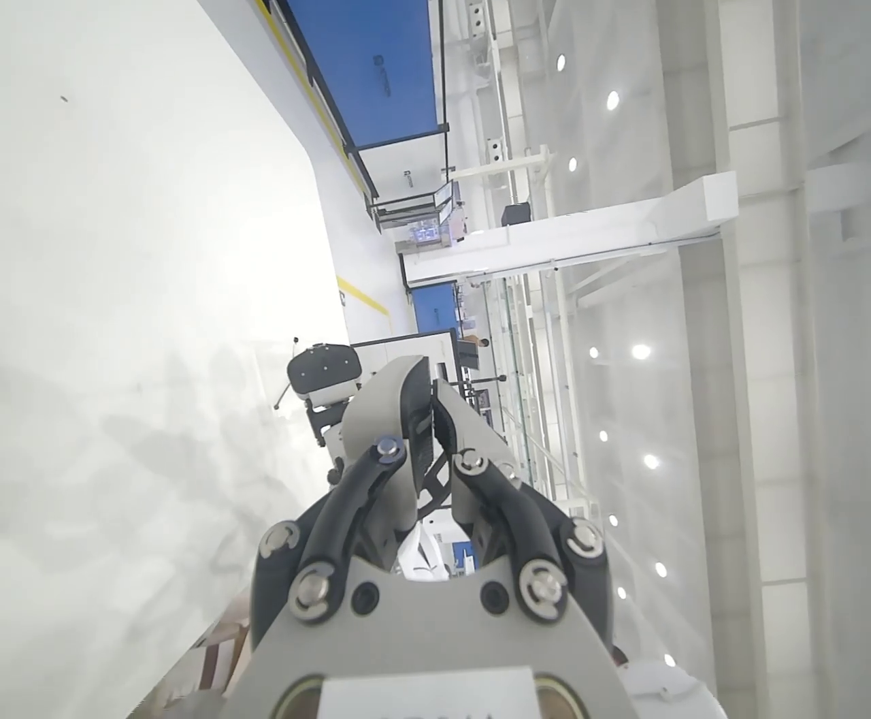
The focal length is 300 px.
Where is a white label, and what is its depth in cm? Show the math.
Pixel: (482, 692)
Edges: (322, 693), (535, 693)
Size in the image = 535 − 322 = 213 px
Real size ≈ 3.2 cm
Depth = focal length × real size / size in the image = 300 × 3.2 / 213 = 4.5 cm
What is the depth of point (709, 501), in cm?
283.4
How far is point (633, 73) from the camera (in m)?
2.895
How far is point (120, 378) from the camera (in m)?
0.194
